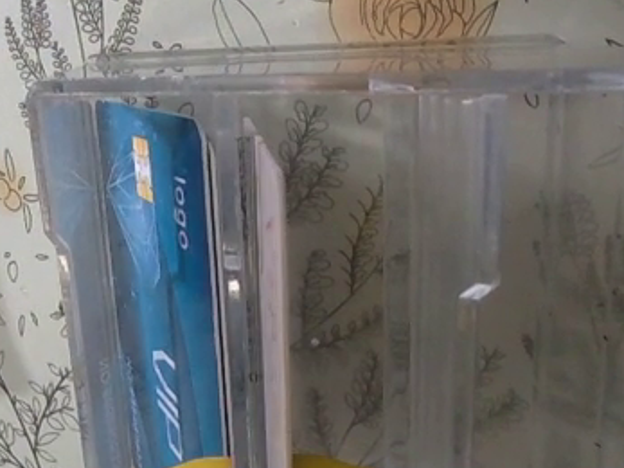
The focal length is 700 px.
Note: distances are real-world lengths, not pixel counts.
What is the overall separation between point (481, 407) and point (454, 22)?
2.99 inches

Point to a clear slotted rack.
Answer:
[481,328]

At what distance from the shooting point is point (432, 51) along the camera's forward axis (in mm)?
126

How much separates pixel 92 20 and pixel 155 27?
0.048 ft

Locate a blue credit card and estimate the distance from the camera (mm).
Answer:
(164,312), 119 mm

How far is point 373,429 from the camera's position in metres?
0.154

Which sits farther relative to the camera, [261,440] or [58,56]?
[58,56]

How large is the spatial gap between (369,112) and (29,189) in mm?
81

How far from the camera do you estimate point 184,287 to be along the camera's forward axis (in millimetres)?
112

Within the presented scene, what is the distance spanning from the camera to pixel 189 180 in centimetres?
10.5

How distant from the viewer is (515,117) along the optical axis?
0.425 feet

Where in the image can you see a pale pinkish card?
[265, 312]

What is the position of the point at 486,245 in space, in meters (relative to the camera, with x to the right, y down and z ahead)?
(0.032, 0.002, 0.132)

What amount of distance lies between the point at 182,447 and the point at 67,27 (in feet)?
0.293

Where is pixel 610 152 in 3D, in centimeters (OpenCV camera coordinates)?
(5.2, -1.5, 12.8)

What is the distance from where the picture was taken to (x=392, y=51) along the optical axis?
129mm

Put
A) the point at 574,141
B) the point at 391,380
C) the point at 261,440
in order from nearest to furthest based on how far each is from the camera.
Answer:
the point at 261,440 → the point at 574,141 → the point at 391,380

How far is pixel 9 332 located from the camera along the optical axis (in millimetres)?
170

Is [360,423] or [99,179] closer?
[99,179]

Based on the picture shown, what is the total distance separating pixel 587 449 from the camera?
0.473ft
